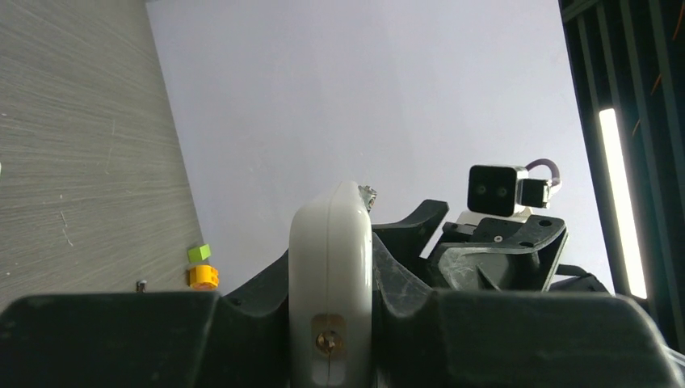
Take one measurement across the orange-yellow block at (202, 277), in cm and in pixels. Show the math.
Physical size ≈ 5.0 cm
Opposite edges: (189, 277), (218, 277)
Apparent size = 218 - 189 = 29 px
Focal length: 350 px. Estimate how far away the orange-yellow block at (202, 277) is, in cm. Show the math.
Distance = focal length × physical size / apparent size = 350 × 5.0 / 29 = 60.3 cm
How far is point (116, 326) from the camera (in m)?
0.032
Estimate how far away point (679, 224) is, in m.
1.871
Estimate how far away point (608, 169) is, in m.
2.255
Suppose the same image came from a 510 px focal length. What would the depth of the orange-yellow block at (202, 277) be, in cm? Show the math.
Distance = focal length × physical size / apparent size = 510 × 5.0 / 29 = 87.9 cm
